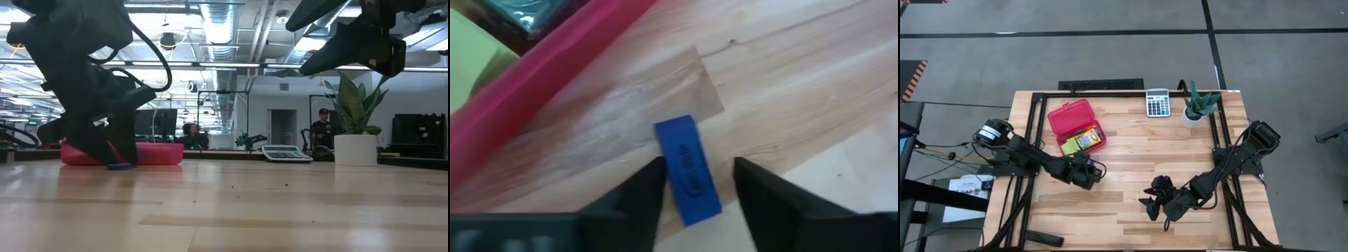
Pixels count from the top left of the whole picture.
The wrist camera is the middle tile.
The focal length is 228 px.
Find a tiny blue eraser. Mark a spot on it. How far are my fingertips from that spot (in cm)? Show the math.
Where the fingertips would meet: at (697, 168), depth ≈ 11.0 cm
Tiny blue eraser: at (687, 168), depth ≈ 9.1 cm
Ahead = object depth − fingertip depth = 9.1 − 11.0 = -1.9 cm
Right of the fingertips ≈ -0.5 cm
Down from the fingertips ≈ -0.3 cm
Straight-line distance = √(ahead² + right² + down²) = √((-1.9)² + (-0.5)² + (-0.3)²) = 2.0 cm
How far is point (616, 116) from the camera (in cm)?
9.7
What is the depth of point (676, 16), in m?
0.109
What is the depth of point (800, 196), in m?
0.066
